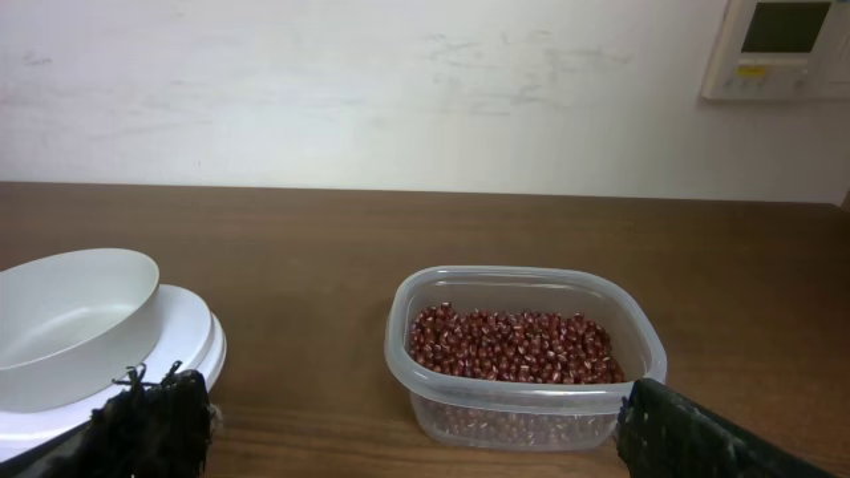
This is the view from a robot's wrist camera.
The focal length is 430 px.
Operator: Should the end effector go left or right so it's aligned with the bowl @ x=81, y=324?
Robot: left
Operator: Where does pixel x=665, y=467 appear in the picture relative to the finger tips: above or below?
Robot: below
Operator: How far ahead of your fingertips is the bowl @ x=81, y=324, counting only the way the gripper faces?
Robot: approx. 18 centimetres
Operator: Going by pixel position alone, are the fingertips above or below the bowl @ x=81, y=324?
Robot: below
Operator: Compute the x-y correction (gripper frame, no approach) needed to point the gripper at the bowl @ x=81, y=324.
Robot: 24 centimetres to the left; 11 centimetres down
